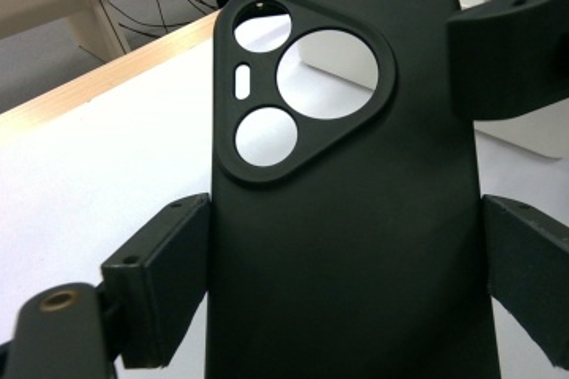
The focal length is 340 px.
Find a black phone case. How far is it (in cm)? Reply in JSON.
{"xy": [350, 297], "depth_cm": 8.2}
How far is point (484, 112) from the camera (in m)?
0.08
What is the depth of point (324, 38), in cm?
31.4
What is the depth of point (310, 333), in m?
0.08
